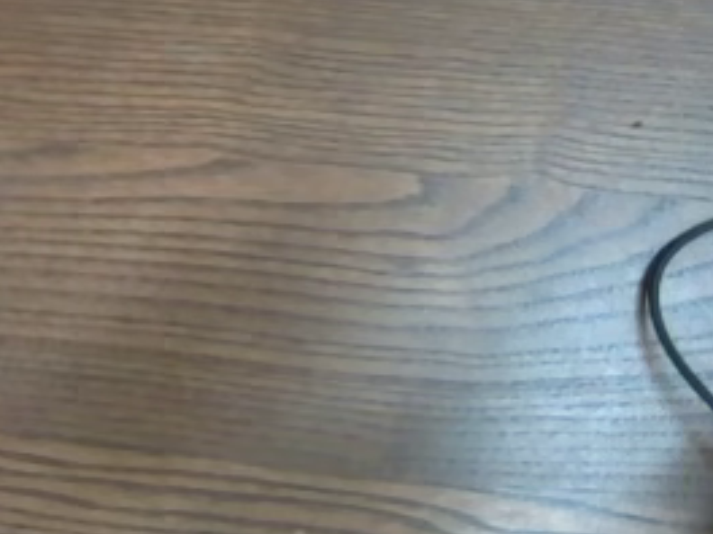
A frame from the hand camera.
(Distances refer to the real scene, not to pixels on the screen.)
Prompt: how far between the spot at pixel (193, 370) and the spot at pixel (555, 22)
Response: approx 20.9 cm

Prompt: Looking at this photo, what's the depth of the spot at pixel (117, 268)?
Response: Close to 36.3 cm.

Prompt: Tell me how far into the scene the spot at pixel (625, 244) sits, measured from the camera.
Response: It's 35.4 cm away.

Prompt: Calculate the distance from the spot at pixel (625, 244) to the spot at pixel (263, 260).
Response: They're about 14.6 cm apart.

